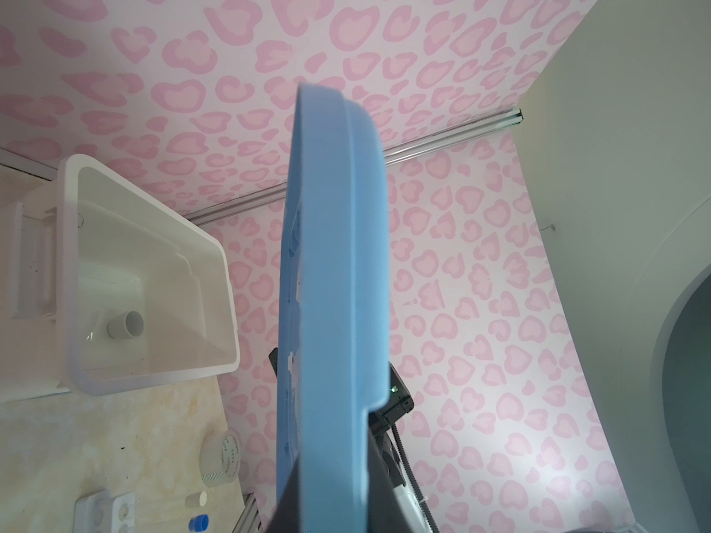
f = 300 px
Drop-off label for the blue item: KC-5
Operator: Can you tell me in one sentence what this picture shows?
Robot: A close, tilted view shows a light blue object held in front of the camera, with an open white bin and a few small items on a beige surface, and pink heart-patterned covering behind them.
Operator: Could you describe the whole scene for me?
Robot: A long light blue object fills the middle of the view, with dark gripper parts near the bottom. To the left, a white plastic bin holding a small cylindrical item sits on a mottled beige surface, with some small white items and a blue one nearby. Pink heart-patterned panels and a metal rail stand behind, and a plain grey-green area with a large rounded dark shape is on the right.
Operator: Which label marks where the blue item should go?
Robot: The blue item should go to KC-5.
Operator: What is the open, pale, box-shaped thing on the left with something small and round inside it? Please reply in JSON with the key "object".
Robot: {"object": "white plastic bin"}
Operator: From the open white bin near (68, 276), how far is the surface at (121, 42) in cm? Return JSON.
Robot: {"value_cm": 25.5}
